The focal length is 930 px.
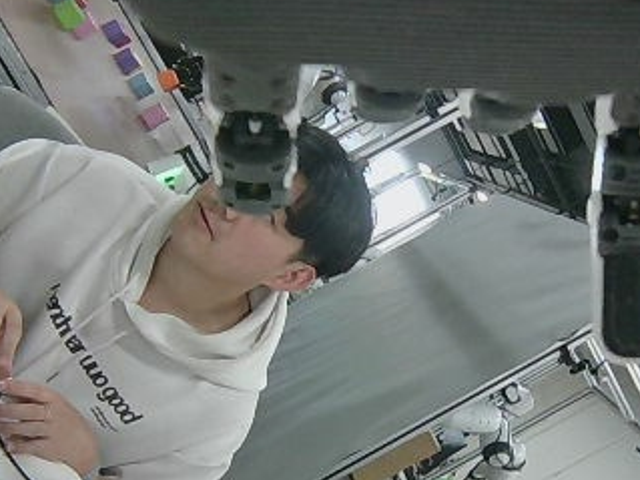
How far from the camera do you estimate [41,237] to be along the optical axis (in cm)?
128.6

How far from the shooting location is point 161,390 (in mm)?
1259

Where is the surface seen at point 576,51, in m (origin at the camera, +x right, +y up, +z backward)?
(0.026, 0.019, -0.093)

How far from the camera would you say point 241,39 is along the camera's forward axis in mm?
98

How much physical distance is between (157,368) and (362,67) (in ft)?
3.916

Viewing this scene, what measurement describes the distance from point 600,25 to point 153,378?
121.1cm

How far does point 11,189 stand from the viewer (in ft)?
4.268

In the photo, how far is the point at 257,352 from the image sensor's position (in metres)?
1.310

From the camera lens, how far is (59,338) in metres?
1.249

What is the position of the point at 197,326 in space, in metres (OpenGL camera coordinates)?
(-0.165, -0.118, -1.275)

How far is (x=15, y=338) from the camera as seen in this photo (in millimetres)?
1166

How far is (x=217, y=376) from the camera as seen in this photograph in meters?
1.276

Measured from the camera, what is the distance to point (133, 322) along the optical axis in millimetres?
1247

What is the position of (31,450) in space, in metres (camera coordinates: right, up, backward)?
(-0.334, -0.246, -1.101)
